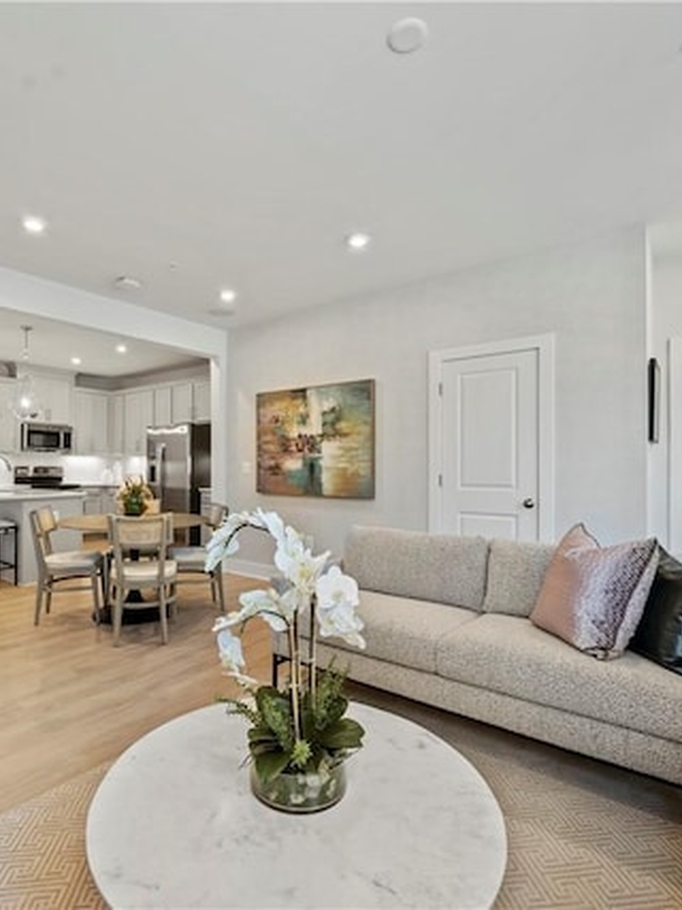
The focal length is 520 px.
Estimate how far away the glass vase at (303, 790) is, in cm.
123.7
